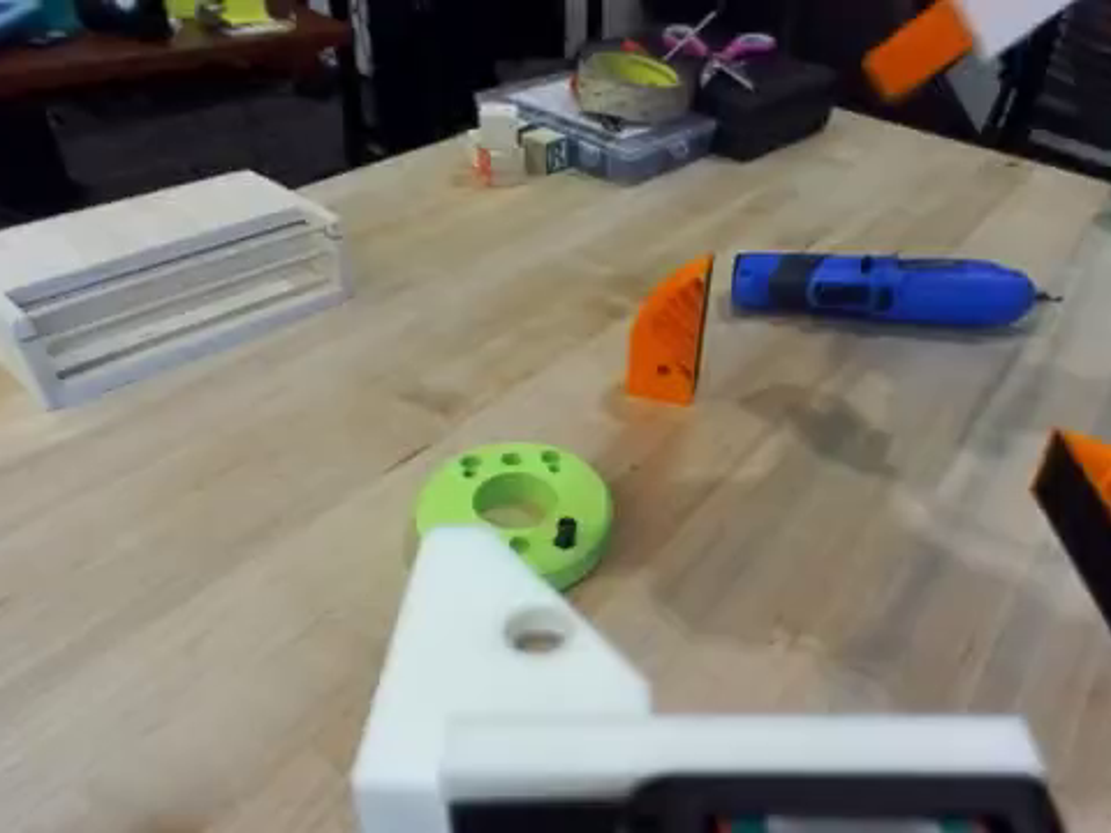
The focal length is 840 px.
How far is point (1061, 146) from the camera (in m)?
1.659
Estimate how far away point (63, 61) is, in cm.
118.8
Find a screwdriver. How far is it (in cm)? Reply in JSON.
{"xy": [883, 292], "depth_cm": 55.1}
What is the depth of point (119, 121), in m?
3.027
